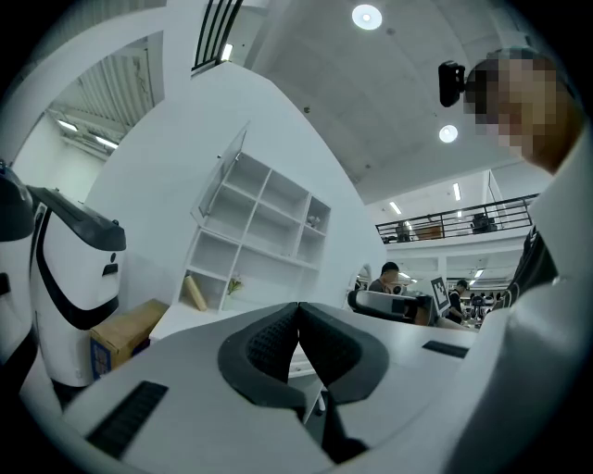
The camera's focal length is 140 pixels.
depth at point column 301, row 289 (cm): 138
point-to-point distance point column 340, row 305–point column 251, row 208 (cm): 158
farther item, point column 251, row 208 vs point column 380, row 191: point column 380, row 191
dist point column 380, row 191 to point column 356, row 218 (cm): 390
3D dist point column 301, row 289 to point column 414, row 241 (cm): 445
point column 363, row 167 minus point column 340, row 305 depth (cm): 308
